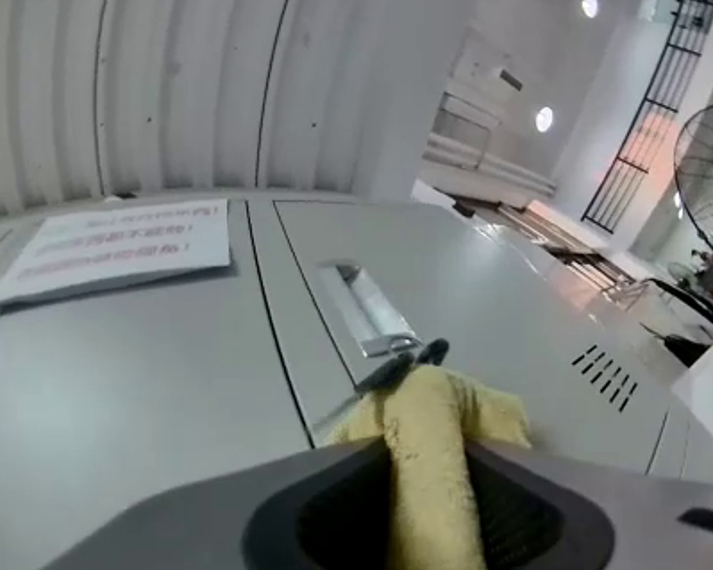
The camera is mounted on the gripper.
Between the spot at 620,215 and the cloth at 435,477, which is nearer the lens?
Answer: Between the cloth at 435,477 and the spot at 620,215, the one closer to the camera is the cloth at 435,477.
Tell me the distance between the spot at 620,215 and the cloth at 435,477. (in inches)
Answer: The vector from the spot at 620,215 to the cloth at 435,477 has a length of 258.2 in.
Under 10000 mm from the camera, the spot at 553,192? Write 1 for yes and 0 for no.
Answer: 1
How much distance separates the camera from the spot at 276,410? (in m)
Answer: The estimated depth of the spot at 276,410 from the camera is 0.121 m.
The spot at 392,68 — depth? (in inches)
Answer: Seen from the camera, the spot at 392,68 lies at a depth of 40.3 in.
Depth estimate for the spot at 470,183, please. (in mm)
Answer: Looking through the camera, the spot at 470,183 is about 4190 mm away.
